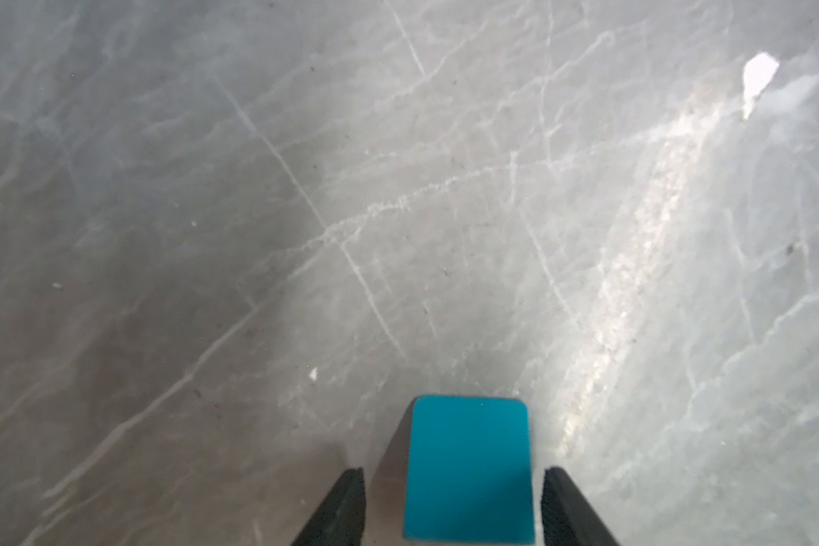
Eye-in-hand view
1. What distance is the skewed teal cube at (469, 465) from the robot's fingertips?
0.9 centimetres
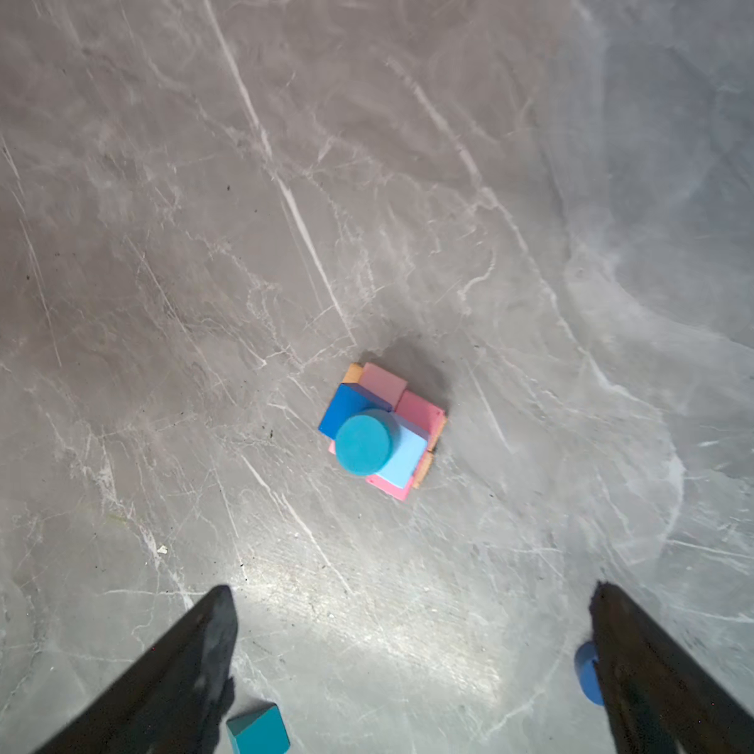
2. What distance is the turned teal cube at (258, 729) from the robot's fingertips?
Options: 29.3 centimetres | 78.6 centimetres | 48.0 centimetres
29.3 centimetres
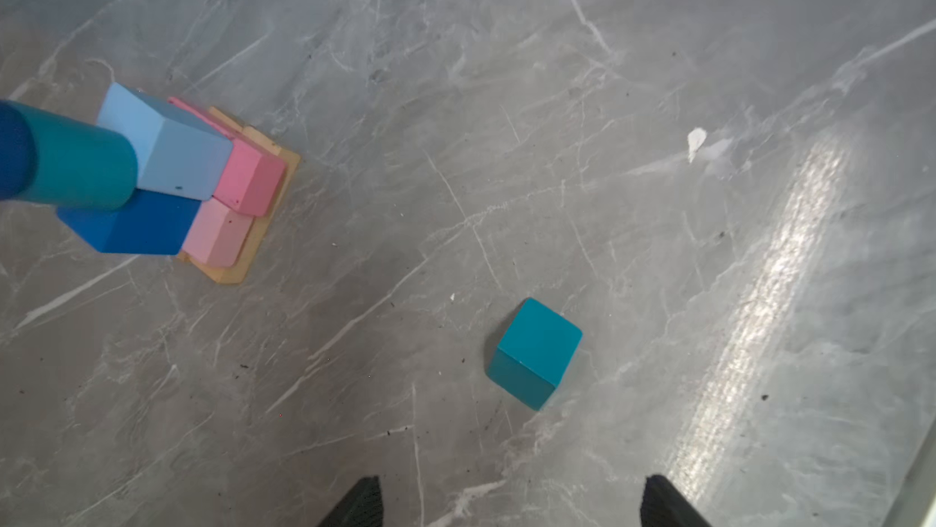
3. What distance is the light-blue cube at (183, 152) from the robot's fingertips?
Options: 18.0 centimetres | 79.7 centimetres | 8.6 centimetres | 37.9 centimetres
18.0 centimetres
